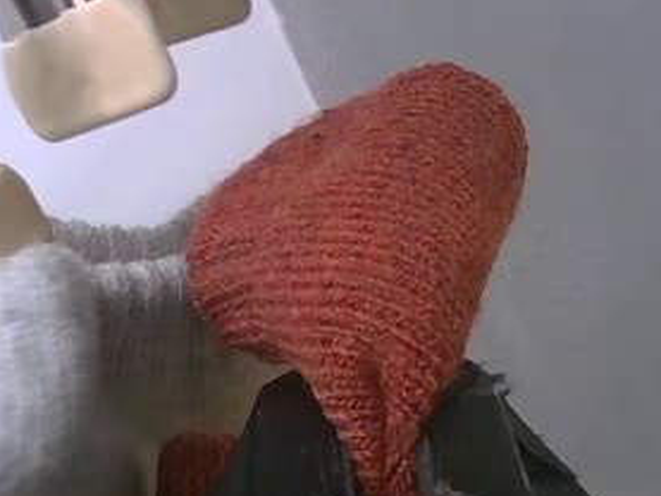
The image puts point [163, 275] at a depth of 96 millimetres.
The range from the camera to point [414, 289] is 80 millimetres.
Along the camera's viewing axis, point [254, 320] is 85 millimetres out.
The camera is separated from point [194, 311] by 95 millimetres.
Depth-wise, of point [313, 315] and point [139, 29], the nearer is point [313, 315].
